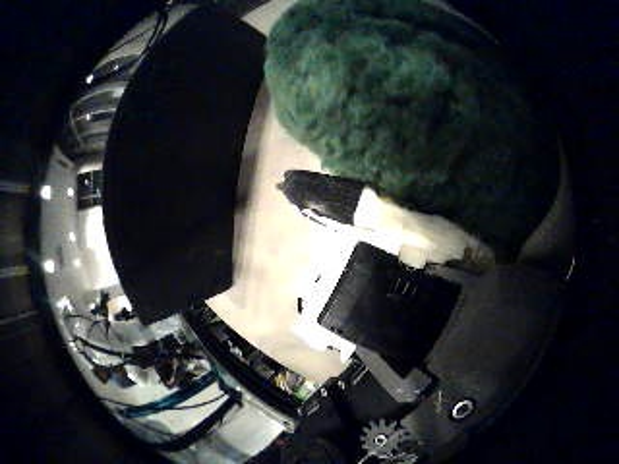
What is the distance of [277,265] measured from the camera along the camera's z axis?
0.143m

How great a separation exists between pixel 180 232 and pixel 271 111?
0.152m

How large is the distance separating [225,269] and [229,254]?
0.074 feet

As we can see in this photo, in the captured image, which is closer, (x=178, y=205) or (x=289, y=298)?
(x=178, y=205)

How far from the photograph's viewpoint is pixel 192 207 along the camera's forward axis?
11.7 cm

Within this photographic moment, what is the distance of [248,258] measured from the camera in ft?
0.544

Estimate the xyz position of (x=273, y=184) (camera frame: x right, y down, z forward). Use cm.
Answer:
(-3.1, -4.2, 13.1)

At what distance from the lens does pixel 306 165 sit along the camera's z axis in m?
0.112

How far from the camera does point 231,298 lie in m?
0.210

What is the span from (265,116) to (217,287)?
21.5 cm

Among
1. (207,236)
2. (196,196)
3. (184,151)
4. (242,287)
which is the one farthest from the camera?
(242,287)

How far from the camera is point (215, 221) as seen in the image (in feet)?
0.476

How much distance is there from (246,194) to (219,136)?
68 mm

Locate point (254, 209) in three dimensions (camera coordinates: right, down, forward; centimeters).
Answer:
(-5.6, -2.0, 14.9)

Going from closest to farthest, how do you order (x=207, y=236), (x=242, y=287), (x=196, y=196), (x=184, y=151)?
1. (x=184, y=151)
2. (x=196, y=196)
3. (x=207, y=236)
4. (x=242, y=287)

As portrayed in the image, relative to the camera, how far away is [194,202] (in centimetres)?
11.7

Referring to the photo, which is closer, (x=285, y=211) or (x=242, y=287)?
(x=285, y=211)

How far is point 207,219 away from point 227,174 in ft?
0.170

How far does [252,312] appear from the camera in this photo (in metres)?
0.184

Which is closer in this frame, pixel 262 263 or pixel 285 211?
pixel 285 211

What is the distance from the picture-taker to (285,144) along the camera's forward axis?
0.119 meters

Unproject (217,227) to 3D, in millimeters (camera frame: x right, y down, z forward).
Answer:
(-101, -2, 149)

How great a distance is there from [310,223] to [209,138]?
12.5 cm
